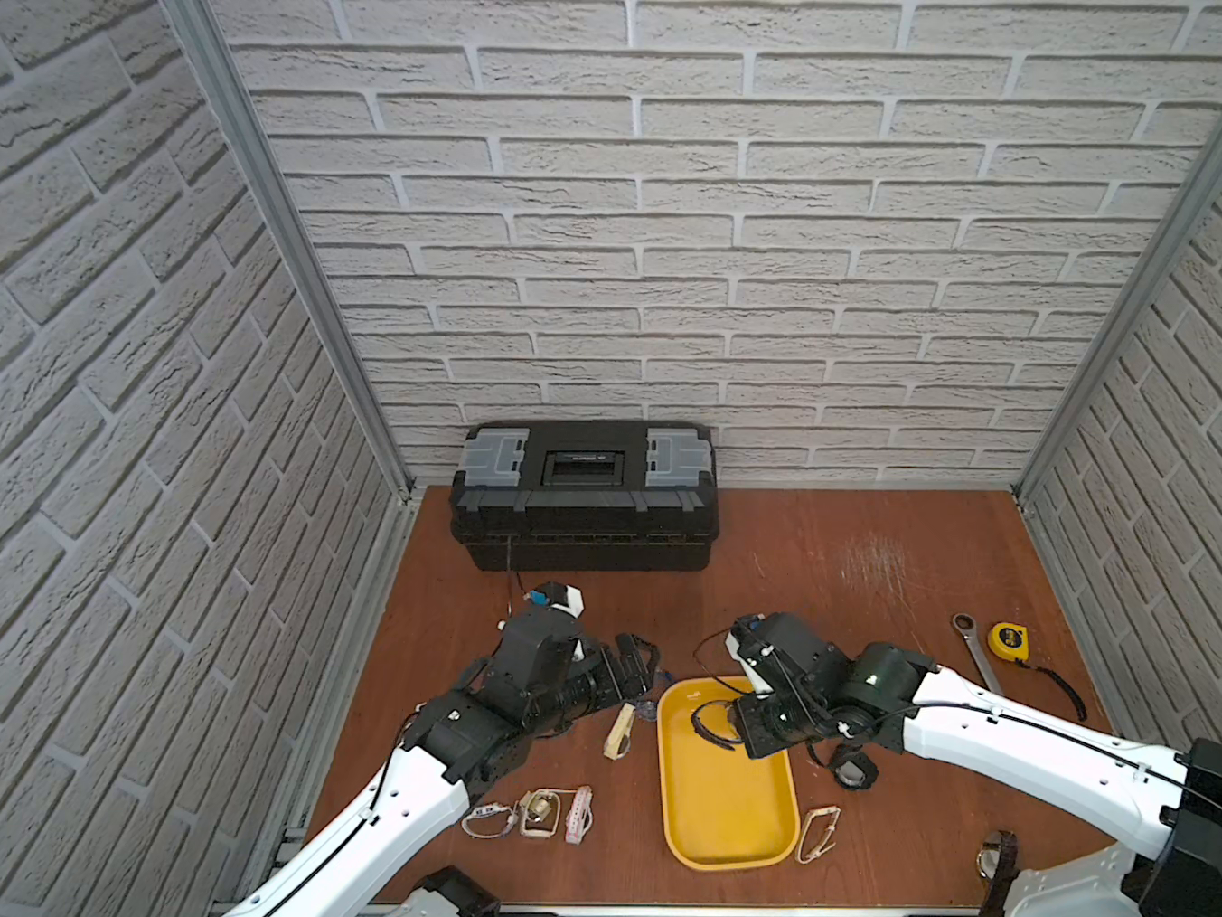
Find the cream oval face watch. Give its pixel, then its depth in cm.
(817, 839), 83.4 cm
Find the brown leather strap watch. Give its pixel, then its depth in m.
(998, 859), 0.780 m
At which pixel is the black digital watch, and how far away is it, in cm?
(852, 768), 84.7 cm
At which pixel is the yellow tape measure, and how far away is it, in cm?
(1010, 641), 99.7 cm
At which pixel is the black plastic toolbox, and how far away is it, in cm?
(563, 495), 97.3 cm
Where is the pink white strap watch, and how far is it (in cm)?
(580, 818), 81.7 cm
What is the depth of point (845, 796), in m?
0.875
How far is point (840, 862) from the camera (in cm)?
82.3
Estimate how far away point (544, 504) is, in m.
0.977
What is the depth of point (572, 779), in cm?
88.5
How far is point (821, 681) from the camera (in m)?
0.590
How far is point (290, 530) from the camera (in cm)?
92.0
